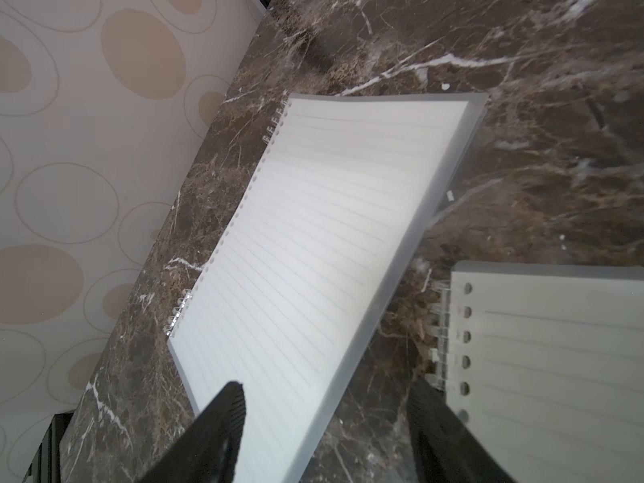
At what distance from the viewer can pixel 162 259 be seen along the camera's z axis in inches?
14.26

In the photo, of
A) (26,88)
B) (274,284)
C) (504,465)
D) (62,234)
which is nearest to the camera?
(504,465)

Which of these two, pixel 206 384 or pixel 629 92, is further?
pixel 206 384

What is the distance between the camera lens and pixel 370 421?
0.134m

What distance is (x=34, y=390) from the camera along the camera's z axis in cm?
39.4

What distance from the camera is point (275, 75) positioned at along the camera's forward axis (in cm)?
33.1

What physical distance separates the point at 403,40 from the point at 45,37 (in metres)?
0.421

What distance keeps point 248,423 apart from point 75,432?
1.124ft

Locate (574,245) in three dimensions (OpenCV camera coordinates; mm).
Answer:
(102, 1, 108)

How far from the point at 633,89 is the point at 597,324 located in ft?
0.311

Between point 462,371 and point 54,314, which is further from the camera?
point 54,314

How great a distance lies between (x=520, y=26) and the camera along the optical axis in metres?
0.153

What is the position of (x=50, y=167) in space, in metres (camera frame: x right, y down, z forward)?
(-0.354, -0.090, 0.354)

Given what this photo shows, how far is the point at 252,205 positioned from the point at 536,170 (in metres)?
0.217

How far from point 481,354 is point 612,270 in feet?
0.181

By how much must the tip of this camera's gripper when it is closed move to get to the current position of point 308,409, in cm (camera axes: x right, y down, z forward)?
(-0.9, 4.0, 6.0)

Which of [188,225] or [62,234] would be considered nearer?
[188,225]

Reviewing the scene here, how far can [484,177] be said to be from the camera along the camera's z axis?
0.455 ft

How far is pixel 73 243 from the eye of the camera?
0.387 metres

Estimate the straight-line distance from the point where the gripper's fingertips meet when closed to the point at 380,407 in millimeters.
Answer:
53

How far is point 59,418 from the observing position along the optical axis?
0.415 metres

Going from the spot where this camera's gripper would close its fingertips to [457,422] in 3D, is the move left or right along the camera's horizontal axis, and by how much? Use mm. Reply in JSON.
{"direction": "right", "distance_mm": 35}

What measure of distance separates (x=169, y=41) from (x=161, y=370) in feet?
1.420

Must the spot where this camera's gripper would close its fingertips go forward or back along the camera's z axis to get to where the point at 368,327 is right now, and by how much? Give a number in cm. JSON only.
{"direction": "forward", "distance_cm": 5.4}

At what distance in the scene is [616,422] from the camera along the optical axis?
8.7 cm

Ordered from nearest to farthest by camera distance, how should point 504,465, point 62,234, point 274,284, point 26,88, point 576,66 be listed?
point 504,465 → point 576,66 → point 274,284 → point 26,88 → point 62,234

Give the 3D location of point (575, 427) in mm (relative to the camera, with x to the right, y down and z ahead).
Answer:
(87, 60, 92)
